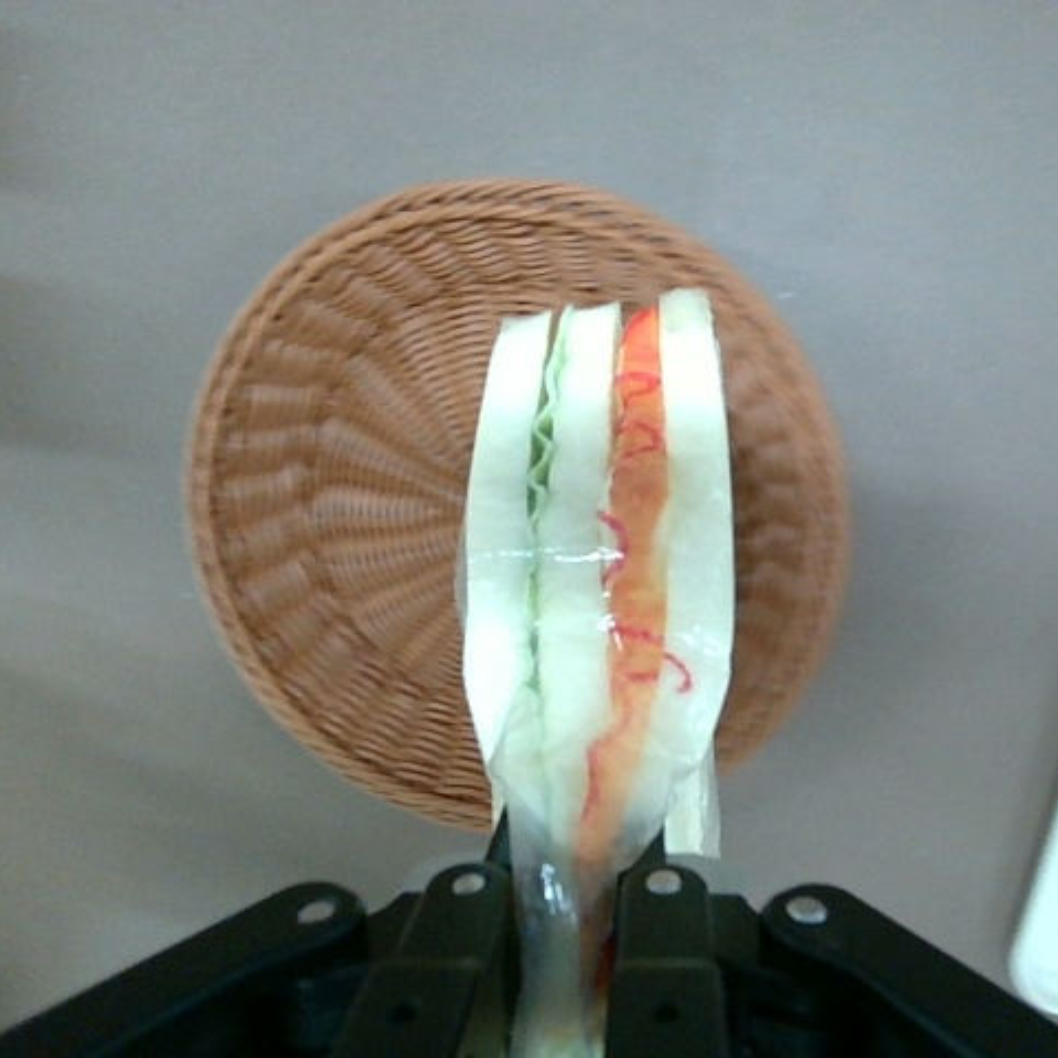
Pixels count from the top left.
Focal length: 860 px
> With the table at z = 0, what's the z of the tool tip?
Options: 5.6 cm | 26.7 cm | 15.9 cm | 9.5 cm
26.7 cm
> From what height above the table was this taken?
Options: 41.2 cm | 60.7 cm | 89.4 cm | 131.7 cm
41.2 cm
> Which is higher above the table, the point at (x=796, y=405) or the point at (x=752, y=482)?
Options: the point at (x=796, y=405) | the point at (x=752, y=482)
the point at (x=796, y=405)
